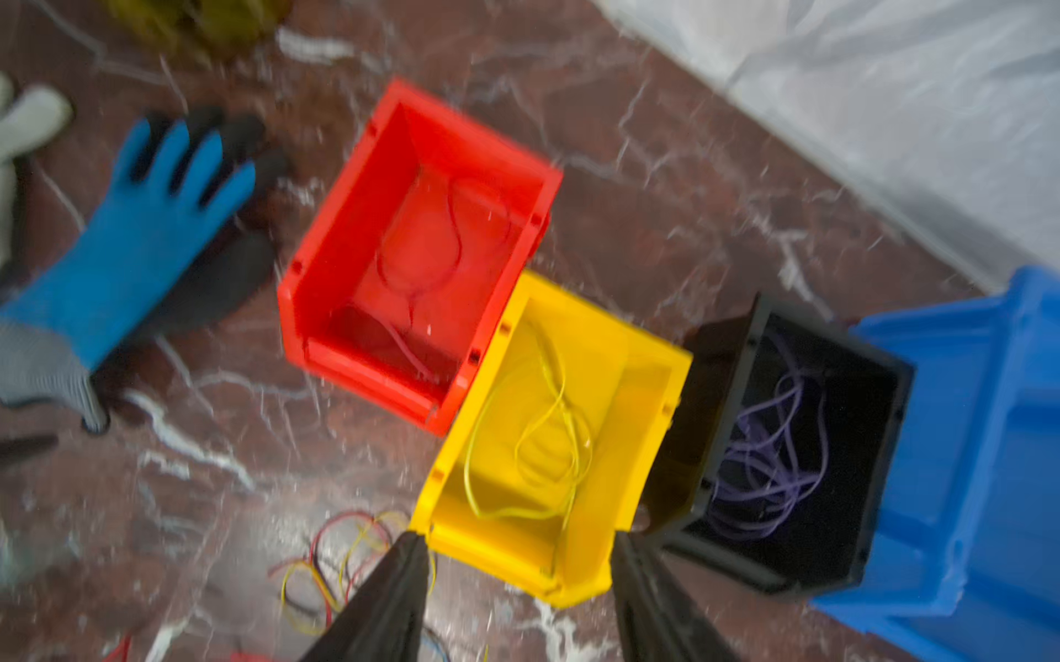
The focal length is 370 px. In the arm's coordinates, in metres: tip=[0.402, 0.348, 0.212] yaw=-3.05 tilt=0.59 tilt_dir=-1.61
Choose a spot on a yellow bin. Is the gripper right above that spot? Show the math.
Yellow bin: at (579, 380)
Spot straight below the gripper: (497, 436)
Error right in the image: about 0.067 m
Error up in the image: about 0.041 m
Image right, in the arm's axes = (cos(yaw), sin(yaw)) = (cos(-3.05), sin(-3.05)) = (-0.996, -0.091)
Image up, in the arm's axes = (-sin(yaw), cos(yaw)) = (0.091, -0.996)
Move = error right * image right + error up * image up = 0.067 * (-0.996, -0.091) + 0.041 * (0.091, -0.996) = (-0.063, -0.047) m
Goal = tip + move = (0.402, 0.348) + (-0.063, -0.047) = (0.339, 0.301) m
Distance to move = sqrt((-0.063)^2 + (-0.047)^2) = 0.079 m
Lined up (within 0.02 m)? 0.079 >= 0.02, so no
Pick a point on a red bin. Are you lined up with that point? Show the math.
Red bin: at (425, 235)
Spot straight below the gripper: (497, 436)
Error right in the image: about -0.061 m
Error up in the image: about 0.148 m
Image right, in the arm's axes = (cos(yaw), sin(yaw)) = (cos(-3.05), sin(-3.05)) = (-0.996, -0.091)
Image up, in the arm's axes = (-sin(yaw), cos(yaw)) = (0.091, -0.996)
Move = error right * image right + error up * image up = -0.061 * (-0.996, -0.091) + 0.148 * (0.091, -0.996) = (0.074, -0.142) m
Goal = tip + move = (0.402, 0.348) + (0.074, -0.142) = (0.476, 0.206) m
Distance to move = sqrt(0.074^2 + (-0.142)^2) = 0.160 m
Lined up (within 0.02 m)? 0.160 >= 0.02, so no
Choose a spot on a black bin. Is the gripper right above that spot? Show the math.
Black bin: at (811, 559)
Spot straight below the gripper: (497, 436)
Error right in the image: about 0.218 m
Error up in the image: about -0.072 m
Image right, in the arm's axes = (cos(yaw), sin(yaw)) = (cos(-3.05), sin(-3.05)) = (-0.996, -0.091)
Image up, in the arm's axes = (-sin(yaw), cos(yaw)) = (0.091, -0.996)
Move = error right * image right + error up * image up = 0.218 * (-0.996, -0.091) + (-0.072) * (0.091, -0.996) = (-0.224, 0.052) m
Goal = tip + move = (0.402, 0.348) + (-0.224, 0.052) = (0.178, 0.400) m
Distance to move = sqrt((-0.224)^2 + 0.052^2) = 0.230 m
Lined up (within 0.02 m)? 0.230 >= 0.02, so no
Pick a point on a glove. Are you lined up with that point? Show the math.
Glove: at (178, 189)
Spot straight below the gripper: (497, 436)
Error right in the image: about -0.233 m
Error up in the image: about 0.165 m
Image right, in the arm's axes = (cos(yaw), sin(yaw)) = (cos(-3.05), sin(-3.05)) = (-0.996, -0.091)
Image up, in the arm's axes = (-sin(yaw), cos(yaw)) = (0.091, -0.996)
Move = error right * image right + error up * image up = -0.233 * (-0.996, -0.091) + 0.165 * (0.091, -0.996) = (0.247, -0.143) m
Goal = tip + move = (0.402, 0.348) + (0.247, -0.143) = (0.649, 0.205) m
Distance to move = sqrt(0.247^2 + (-0.143)^2) = 0.285 m
Lined up (within 0.02 m)? 0.285 >= 0.02, so no
